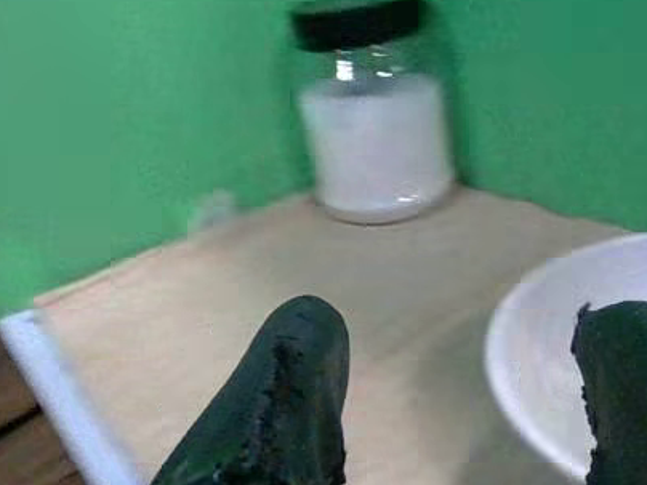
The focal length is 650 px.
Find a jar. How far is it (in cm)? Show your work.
Location: (370, 90)
Opposite edges: (304, 119), (442, 92)
Apparent size = √((442 - 304)² + (119 - 92)²) = 141 px
Physical size ≈ 10.6 cm
Depth = focal length × physical size / apparent size = 650 × 10.6 / 141 = 48.9 cm
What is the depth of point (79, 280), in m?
0.481
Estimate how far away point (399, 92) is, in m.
0.452
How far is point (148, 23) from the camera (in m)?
0.450
